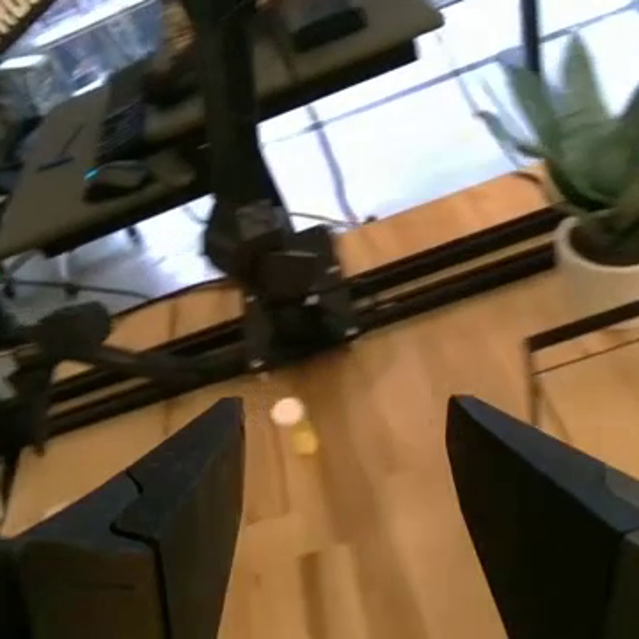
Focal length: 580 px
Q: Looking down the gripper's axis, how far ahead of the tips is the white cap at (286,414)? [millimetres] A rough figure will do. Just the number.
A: 348
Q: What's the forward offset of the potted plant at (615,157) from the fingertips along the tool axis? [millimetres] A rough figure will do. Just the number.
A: 367
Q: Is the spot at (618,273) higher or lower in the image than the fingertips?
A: Higher.
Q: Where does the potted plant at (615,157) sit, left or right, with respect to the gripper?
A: right
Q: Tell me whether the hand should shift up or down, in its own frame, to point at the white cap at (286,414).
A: down
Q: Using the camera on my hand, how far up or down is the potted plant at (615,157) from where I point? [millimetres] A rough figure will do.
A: up by 18
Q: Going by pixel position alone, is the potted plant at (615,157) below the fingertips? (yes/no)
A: No.
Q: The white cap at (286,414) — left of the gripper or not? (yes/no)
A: Yes.
